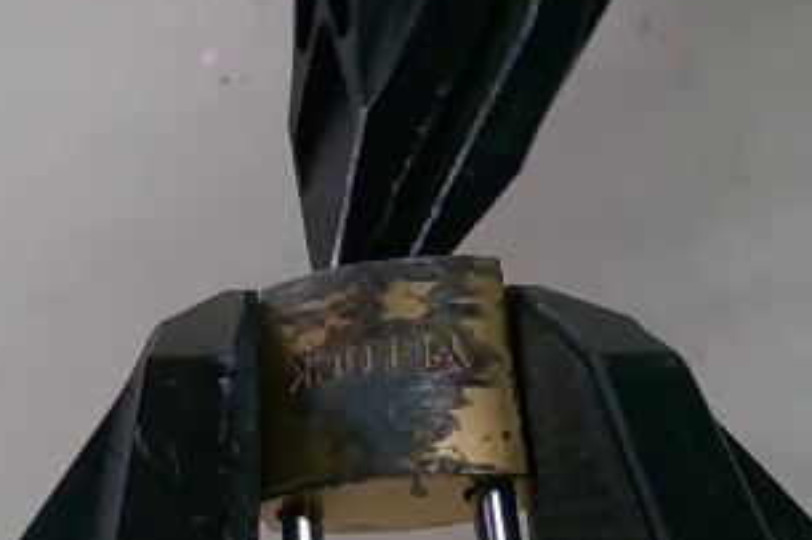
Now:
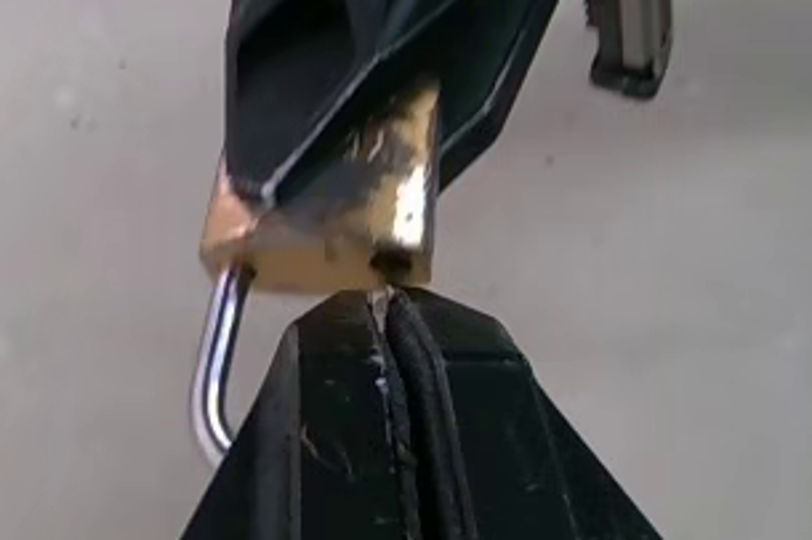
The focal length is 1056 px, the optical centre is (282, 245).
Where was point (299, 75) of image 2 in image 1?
moved
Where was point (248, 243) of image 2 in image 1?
moved
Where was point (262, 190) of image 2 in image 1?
moved
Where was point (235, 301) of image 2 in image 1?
moved
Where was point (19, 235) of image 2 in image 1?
[197, 202]
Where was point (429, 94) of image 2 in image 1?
moved
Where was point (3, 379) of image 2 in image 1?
hidden
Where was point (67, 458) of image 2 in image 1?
hidden
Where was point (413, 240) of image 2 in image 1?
moved
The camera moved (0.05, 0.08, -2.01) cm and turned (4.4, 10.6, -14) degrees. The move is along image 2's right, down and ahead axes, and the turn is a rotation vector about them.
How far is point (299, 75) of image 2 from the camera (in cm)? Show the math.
In image 1: it moved, so can't triangulate
Depth ≈ 10.7 cm
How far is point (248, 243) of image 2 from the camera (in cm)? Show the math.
In image 1: it moved, so can't triangulate
Depth ≈ 10.4 cm
